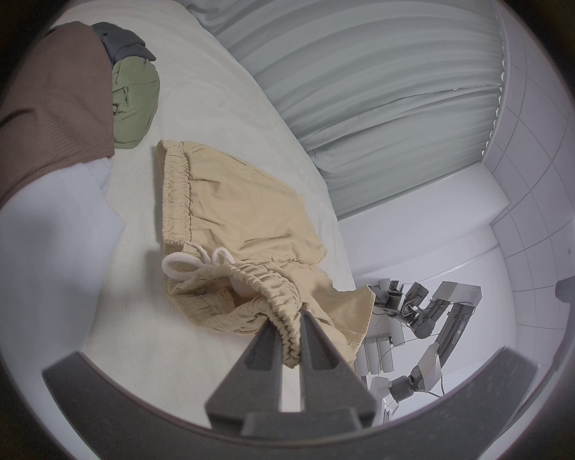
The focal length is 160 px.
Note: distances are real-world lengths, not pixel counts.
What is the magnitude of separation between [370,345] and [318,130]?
8.948 feet

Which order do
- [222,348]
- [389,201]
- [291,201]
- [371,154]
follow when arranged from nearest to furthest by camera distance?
1. [222,348]
2. [291,201]
3. [371,154]
4. [389,201]

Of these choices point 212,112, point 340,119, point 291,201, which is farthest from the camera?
point 340,119

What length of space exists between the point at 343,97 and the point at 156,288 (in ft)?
4.55

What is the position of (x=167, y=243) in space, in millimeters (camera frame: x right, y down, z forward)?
(-112, 13, 123)

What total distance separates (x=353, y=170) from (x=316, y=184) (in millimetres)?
771

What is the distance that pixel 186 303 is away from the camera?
107 millimetres

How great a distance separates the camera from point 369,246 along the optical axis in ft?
6.66

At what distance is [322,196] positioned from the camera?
1.09 m

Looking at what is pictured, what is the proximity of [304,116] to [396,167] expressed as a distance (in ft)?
4.00

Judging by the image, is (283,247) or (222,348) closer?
(222,348)

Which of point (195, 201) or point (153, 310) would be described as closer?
point (153, 310)

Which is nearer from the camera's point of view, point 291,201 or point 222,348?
point 222,348

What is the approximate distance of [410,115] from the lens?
2.988 feet

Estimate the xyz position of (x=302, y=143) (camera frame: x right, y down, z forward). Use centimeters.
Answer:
(12.5, -74.1, 121.7)

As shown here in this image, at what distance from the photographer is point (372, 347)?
5.675 feet

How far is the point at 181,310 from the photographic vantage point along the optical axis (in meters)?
0.10

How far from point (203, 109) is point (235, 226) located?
10.06 inches

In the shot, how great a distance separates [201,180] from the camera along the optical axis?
166mm

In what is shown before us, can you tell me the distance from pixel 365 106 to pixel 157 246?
4.840 feet

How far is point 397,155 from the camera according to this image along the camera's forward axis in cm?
132.8

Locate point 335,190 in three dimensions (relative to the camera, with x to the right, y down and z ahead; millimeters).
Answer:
(585, -476, 1801)

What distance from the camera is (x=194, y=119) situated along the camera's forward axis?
0.684ft
